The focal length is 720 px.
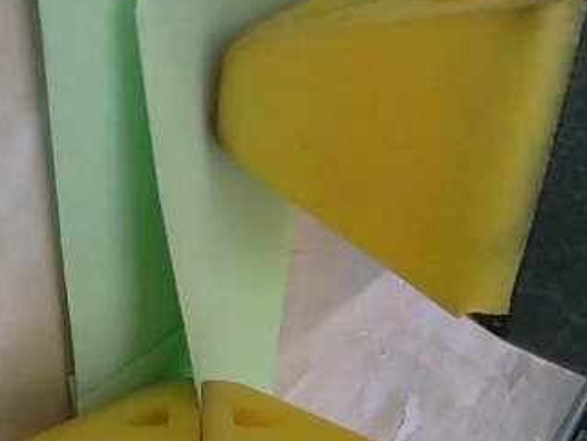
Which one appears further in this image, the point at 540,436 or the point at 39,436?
the point at 540,436

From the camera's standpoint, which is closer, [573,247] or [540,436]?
[573,247]

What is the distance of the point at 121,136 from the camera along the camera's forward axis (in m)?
0.078

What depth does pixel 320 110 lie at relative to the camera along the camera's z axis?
0.266ft

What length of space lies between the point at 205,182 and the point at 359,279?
5.8 centimetres

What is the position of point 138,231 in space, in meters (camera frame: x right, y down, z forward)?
(-0.018, 0.001, 0.084)

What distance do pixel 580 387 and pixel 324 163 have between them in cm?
35.2

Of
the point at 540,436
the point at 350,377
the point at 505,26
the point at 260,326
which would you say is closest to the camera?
the point at 505,26

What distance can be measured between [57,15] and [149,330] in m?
0.041

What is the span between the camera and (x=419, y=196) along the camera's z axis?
0.078 meters

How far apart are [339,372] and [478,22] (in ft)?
0.290

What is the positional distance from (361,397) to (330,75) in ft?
0.302

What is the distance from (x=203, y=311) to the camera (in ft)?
0.318

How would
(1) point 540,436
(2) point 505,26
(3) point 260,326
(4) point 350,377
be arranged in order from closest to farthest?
(2) point 505,26
(3) point 260,326
(4) point 350,377
(1) point 540,436

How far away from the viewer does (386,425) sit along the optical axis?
6.72 inches

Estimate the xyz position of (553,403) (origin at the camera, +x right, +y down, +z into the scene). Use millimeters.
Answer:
(112, 79, 338)

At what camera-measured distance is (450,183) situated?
75 mm

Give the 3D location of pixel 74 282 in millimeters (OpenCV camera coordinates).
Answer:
(-24, 7, 78)

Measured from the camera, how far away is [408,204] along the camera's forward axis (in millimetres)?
78

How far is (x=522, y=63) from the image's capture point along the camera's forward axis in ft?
0.225

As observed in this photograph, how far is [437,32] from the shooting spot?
0.072 m
